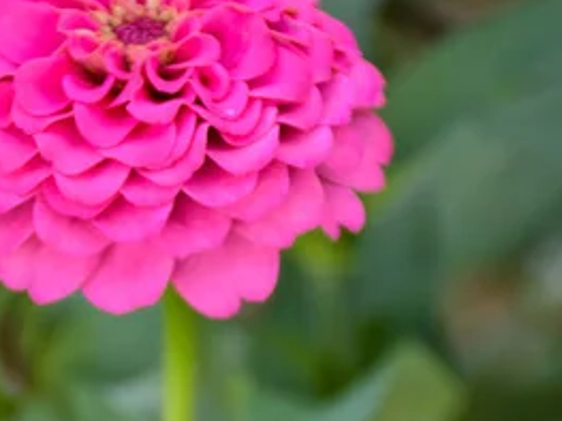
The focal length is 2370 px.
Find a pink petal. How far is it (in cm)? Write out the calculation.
Position in the image: (227, 276)
Edge pixels: (178, 291), (278, 261)
Apparent span = sqrt((278 - 178)^2 + (291 - 261)^2) = 104 px
Real span: about 1.6 cm
Distance = focal length * real span / apparent span = 2370 * 1.6 / 104 = 36.5 cm
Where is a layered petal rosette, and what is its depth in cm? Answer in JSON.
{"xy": [146, 125], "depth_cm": 34.3}
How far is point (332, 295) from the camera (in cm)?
54.1
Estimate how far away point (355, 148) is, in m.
0.354
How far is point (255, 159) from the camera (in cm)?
34.0
